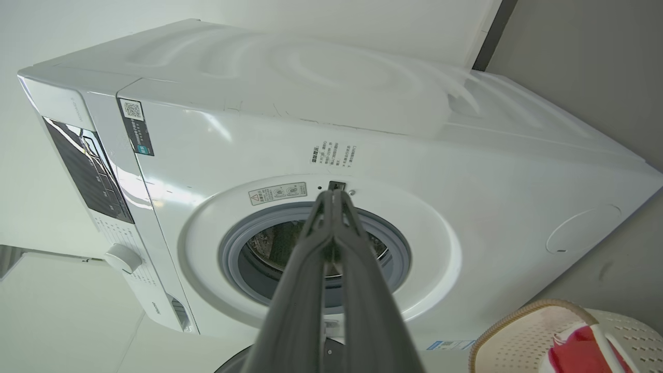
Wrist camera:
ok so the spot at (122, 95) and the spot at (330, 186), which one is further away from the camera in this shot -> spot at (330, 186)
From where this photo was taken, how far away is the spot at (60, 85), in m? Leave out the unit. -> 0.250
From where this photo was taken, how far away is the spot at (121, 225), in m? Leave out the unit. -> 0.381
Say the depth of the spot at (504, 262). Measure in m. Leave out the unit. -> 0.433
What's the depth of the spot at (193, 101) in this frame, in m? Leave out the unit. -> 0.263
